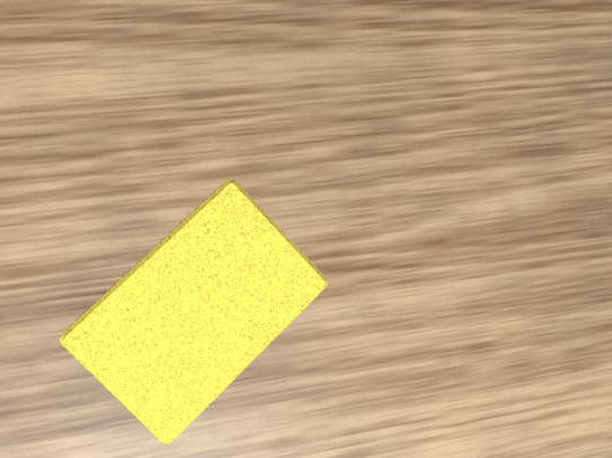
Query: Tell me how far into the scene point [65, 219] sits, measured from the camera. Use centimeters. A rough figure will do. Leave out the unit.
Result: 31
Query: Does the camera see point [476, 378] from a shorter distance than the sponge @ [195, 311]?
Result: no
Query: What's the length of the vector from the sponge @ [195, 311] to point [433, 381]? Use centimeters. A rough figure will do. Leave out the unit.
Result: 14
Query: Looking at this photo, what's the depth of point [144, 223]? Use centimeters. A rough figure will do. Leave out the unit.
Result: 32
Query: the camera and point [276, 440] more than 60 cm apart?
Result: no
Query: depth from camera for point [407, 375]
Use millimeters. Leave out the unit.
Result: 351
